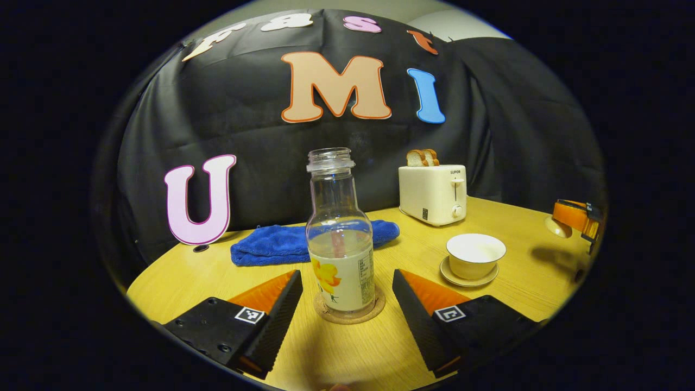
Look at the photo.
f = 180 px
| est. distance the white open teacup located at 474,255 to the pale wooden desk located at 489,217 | 35 centimeters |
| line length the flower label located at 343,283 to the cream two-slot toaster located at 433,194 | 39 centimeters |
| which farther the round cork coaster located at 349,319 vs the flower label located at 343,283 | the round cork coaster |
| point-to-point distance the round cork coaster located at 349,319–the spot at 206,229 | 54 centimeters |
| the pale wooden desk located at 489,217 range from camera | 42 centimeters |
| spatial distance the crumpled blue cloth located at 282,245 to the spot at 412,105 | 73 centimeters |
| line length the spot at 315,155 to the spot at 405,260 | 27 centimeters |
